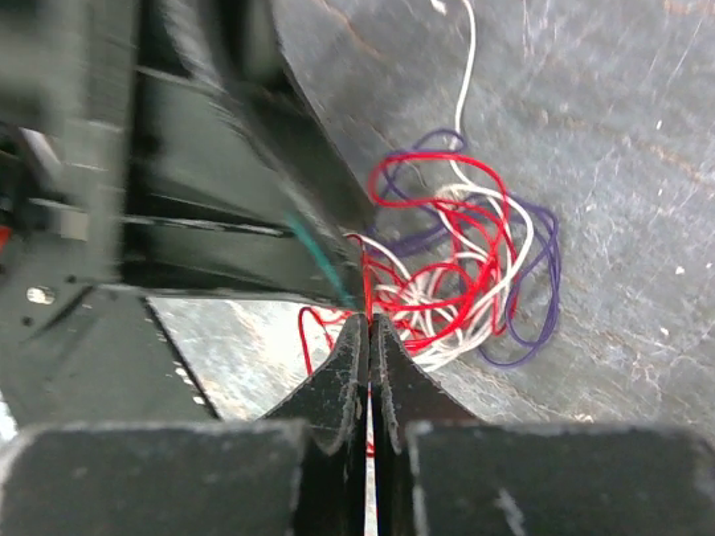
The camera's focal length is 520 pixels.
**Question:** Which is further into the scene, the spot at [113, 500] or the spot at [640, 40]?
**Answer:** The spot at [640, 40]

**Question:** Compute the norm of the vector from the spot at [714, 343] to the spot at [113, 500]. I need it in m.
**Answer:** 0.235 metres

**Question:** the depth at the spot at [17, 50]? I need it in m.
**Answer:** 0.141 metres

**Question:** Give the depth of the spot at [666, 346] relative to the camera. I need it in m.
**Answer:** 0.209 metres

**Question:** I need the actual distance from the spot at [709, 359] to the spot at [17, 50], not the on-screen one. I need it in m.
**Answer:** 0.261 metres

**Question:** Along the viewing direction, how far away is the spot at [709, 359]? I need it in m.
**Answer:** 0.204 metres

